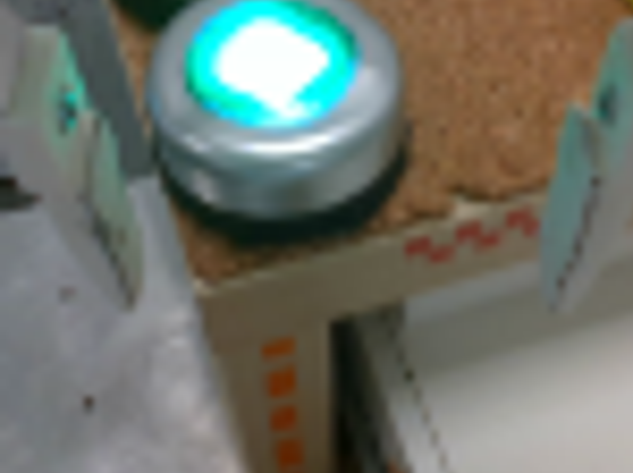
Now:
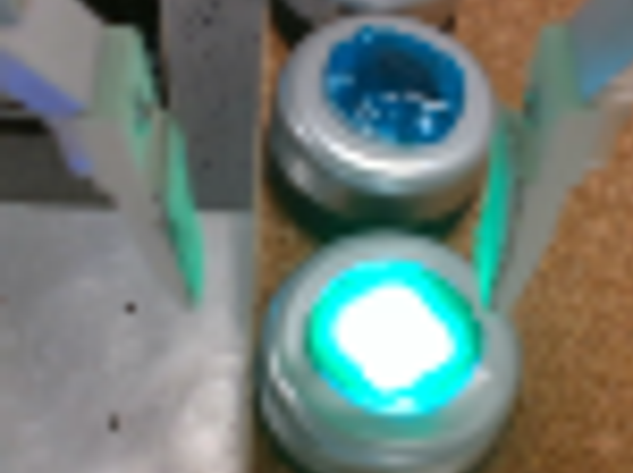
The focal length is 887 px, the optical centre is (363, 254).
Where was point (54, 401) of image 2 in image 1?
[21, 402]
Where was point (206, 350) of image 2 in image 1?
[156, 310]
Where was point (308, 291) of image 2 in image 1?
[177, 49]
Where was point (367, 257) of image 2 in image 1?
[225, 7]
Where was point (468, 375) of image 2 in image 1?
[351, 74]
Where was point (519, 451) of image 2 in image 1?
[430, 160]
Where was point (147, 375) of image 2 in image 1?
[105, 351]
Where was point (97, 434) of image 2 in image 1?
[73, 420]
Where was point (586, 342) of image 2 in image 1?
[466, 57]
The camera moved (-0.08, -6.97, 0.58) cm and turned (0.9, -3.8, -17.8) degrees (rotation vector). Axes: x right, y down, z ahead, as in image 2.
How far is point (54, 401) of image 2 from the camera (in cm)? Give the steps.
Match in image 1: (21, 402)
Lens distortion: small
With the camera's turn undone = (21, 402) rotated by (-0.9, 3.8, 17.8) degrees = (56, 312)
Disparity in y = 312 - 401 = -89 px
Pixels from centre = 312 - 254 = 58 px
Depth = (focal length · move down - pixels from centre · move ahead) / disparity = (887 · (-6.97) - 58 · 0.58) / (-89) = (-6182.39 - 33.64) / (-89) = -6216.03 / (-89) = 69.8 cm
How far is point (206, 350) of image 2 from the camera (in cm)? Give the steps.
Match in image 1: (156, 310)
Lens distortion: small
With the camera's turn undone = (156, 310) rotated by (-0.9, 3.8, 17.8) degrees = (207, 267)
Disparity in y = 267 - 350 = -83 px
Pixels from centre = 267 - 254 = 13 px
Depth = (focal length · move down - pixels from centre · move ahead) / disparity = (887 · (-6.97) - 13 · 0.58) / (-83) = (-6182.39 - 7.54) / (-83) = -6189.93 / (-83) = 74.6 cm
